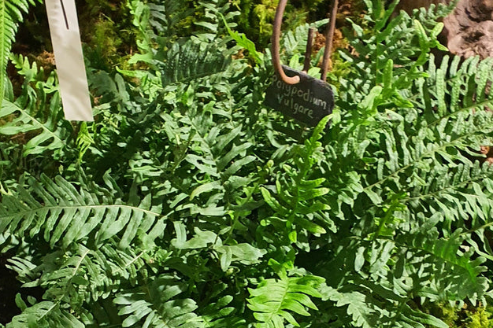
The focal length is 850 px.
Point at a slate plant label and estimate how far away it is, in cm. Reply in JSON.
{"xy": [301, 97], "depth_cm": 81.9}
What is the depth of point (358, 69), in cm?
93.5
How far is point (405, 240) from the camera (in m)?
0.842
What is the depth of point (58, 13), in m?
0.765
